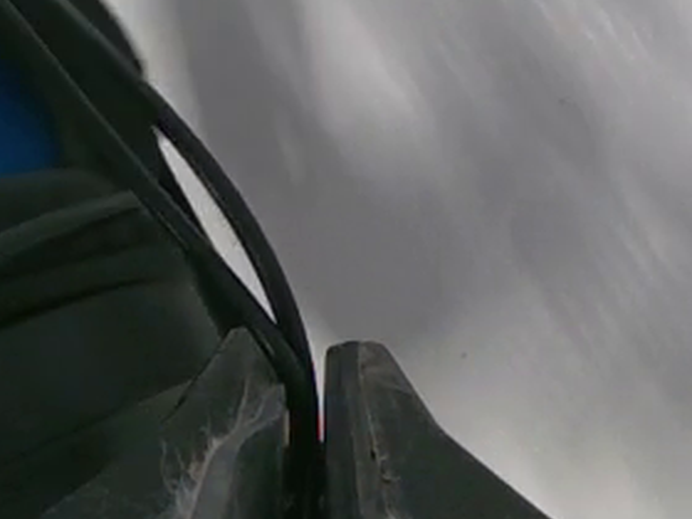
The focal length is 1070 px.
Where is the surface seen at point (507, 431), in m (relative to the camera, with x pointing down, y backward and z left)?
(0.036, -0.225, -0.034)

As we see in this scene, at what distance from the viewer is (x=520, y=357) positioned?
215mm

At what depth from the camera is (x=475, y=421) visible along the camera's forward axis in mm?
233

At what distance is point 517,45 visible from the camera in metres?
0.189

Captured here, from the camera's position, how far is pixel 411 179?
0.223m

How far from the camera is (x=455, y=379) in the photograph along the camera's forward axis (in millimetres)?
233

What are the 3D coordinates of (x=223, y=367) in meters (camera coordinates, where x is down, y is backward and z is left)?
(0.012, -0.122, 0.014)

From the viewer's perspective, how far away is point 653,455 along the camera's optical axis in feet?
0.646

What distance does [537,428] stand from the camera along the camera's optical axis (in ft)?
0.714

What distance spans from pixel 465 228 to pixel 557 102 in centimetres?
3.8

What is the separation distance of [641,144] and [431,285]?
6.6 centimetres

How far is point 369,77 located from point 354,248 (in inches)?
1.66

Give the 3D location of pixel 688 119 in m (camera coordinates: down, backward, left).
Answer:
(-0.022, -0.167, -0.054)

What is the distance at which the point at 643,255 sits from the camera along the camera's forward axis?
0.183m

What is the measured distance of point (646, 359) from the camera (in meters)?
0.190
